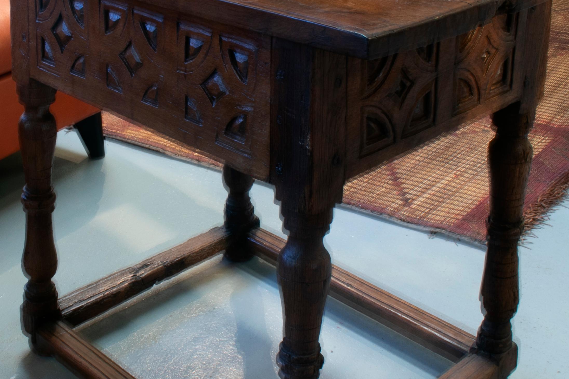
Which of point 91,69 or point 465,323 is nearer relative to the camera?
point 91,69

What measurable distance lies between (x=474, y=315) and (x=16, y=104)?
114cm

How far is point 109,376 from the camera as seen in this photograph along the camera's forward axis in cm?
146

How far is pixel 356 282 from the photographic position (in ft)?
5.66

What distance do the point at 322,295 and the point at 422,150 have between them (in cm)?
141

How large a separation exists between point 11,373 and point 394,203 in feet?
3.27

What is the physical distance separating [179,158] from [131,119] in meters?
1.16

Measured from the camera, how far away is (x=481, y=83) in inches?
46.3

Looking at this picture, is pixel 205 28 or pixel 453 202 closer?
pixel 205 28

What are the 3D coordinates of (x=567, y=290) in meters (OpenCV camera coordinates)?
(0.55, 0.20, 1.83)

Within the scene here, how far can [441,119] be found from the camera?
1.14m

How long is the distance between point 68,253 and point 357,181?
75 centimetres

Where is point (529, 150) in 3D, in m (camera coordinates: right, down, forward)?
(0.36, -0.06, 1.37)

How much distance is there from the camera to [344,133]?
3.34 feet

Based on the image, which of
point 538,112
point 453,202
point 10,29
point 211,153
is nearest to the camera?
point 211,153

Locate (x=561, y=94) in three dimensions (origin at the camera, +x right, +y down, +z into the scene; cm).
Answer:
(83, -28, 278)

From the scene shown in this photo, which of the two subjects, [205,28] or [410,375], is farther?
[410,375]

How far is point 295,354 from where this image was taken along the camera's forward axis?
1.13m

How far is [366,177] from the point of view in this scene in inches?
90.2

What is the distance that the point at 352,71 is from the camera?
1.00m

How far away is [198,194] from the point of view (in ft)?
7.22

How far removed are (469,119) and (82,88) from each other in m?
0.54

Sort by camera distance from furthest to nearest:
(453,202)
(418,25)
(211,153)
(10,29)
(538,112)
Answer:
(538,112) → (453,202) → (10,29) → (211,153) → (418,25)
